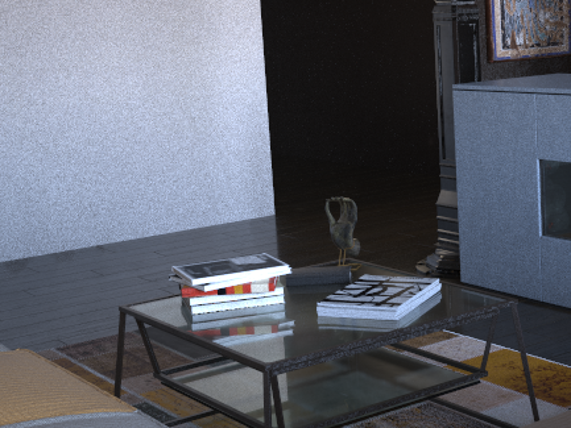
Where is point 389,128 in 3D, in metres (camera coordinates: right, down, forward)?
(0.74, -0.61, 8.29)

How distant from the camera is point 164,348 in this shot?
424 centimetres

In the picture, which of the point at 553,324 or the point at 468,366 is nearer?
the point at 468,366

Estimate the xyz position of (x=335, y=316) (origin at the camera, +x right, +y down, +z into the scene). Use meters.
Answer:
(0.13, 0.26, 2.96)

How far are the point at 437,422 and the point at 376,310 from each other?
543mm

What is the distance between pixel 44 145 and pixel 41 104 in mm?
205

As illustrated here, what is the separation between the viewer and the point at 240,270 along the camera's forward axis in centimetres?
312

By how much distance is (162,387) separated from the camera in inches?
149

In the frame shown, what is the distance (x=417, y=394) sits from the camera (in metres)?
2.90

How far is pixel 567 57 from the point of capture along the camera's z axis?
7.95 m

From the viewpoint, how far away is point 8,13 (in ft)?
19.4

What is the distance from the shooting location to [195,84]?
647cm

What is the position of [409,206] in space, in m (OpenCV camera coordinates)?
(0.72, -0.05, 6.81)

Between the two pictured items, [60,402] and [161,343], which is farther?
[161,343]

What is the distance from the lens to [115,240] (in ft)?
20.8

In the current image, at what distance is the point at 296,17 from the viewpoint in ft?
29.9

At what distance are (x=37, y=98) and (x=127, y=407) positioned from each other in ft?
12.2

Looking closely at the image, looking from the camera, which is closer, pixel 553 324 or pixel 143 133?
pixel 553 324

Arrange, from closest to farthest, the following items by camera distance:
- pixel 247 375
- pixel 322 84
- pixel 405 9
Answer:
1. pixel 247 375
2. pixel 405 9
3. pixel 322 84

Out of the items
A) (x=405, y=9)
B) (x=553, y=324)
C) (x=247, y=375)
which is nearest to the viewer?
(x=247, y=375)

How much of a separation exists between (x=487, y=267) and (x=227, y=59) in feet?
8.01

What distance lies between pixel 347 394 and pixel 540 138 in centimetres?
170

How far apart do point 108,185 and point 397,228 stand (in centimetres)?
153
